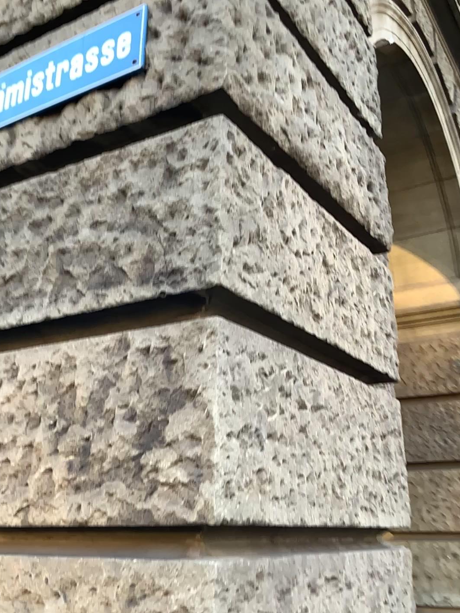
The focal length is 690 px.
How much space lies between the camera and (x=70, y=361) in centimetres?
170

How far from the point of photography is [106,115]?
6.20 feet

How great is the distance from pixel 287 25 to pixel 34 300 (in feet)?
3.82

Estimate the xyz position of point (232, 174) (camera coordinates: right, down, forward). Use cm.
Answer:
(1, -33, 170)

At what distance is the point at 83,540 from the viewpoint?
66.1 inches

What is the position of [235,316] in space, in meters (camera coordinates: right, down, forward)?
(0.01, 0.03, 1.70)

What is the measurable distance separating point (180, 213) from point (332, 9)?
1.42 m

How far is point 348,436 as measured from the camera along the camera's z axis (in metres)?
2.03

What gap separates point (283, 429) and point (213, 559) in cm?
39

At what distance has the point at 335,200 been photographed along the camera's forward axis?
2.26 m

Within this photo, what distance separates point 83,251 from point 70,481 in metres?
0.58

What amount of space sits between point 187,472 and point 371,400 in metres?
0.99

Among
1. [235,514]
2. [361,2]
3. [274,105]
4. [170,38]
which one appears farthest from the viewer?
[361,2]

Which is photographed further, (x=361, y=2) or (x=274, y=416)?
(x=361, y=2)

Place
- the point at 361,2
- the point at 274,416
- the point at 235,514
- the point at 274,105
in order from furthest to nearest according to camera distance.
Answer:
1. the point at 361,2
2. the point at 274,105
3. the point at 274,416
4. the point at 235,514

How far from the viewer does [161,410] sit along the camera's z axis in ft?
4.97

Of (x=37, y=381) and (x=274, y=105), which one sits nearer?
(x=37, y=381)

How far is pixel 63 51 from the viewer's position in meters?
2.05

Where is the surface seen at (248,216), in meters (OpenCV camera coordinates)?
(0.05, -0.22, 1.70)

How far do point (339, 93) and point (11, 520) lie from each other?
70.0 inches

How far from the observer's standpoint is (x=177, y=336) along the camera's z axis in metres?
1.56

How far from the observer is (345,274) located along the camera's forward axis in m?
2.23

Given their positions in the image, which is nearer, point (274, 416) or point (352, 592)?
point (274, 416)
